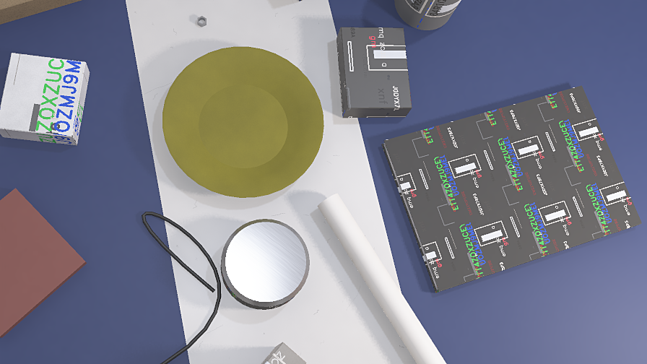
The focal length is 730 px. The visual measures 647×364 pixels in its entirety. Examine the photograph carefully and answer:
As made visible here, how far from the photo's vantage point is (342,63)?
0.777m

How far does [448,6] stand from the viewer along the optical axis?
30.51 inches

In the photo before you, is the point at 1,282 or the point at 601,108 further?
the point at 601,108

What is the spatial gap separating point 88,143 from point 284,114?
201mm

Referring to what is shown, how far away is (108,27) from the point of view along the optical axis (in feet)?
2.537

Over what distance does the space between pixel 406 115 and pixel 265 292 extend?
0.818 ft

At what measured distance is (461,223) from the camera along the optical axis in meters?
0.759

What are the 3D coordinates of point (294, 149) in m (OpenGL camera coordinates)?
(-0.030, 0.034, -0.756)

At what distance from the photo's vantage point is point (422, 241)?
0.748 metres

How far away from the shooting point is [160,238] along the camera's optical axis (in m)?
0.721

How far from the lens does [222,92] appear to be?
2.520 ft

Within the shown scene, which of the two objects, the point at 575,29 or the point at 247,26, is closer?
the point at 247,26

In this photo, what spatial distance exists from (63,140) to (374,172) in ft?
1.039

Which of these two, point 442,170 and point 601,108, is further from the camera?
point 601,108

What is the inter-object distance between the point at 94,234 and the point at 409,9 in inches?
16.02

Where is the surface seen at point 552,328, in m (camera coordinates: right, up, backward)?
(0.238, -0.152, -0.757)

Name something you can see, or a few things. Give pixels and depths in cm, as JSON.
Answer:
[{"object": "plate", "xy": [242, 122], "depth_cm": 76.2}, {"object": "box", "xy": [373, 72], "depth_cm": 77.3}, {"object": "book", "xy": [508, 186], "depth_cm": 77.9}]

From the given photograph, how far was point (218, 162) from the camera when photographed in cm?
74.5
